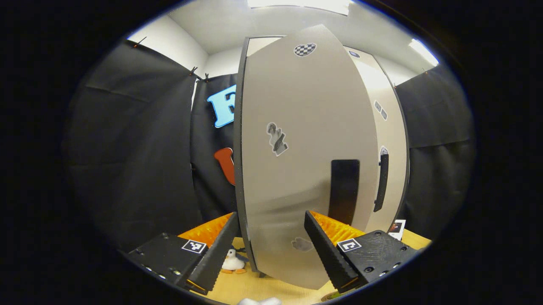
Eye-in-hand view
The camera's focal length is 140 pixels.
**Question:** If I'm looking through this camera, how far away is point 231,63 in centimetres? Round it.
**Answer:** 126 centimetres

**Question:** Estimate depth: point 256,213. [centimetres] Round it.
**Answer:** 27 centimetres

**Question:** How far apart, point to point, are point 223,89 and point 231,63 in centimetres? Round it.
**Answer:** 84 centimetres

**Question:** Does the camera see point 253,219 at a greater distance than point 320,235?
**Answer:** yes

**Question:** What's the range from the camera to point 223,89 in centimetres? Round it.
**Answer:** 86 centimetres

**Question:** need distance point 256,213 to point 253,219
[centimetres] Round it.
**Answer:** 2 centimetres

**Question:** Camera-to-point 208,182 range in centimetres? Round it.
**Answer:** 89 centimetres

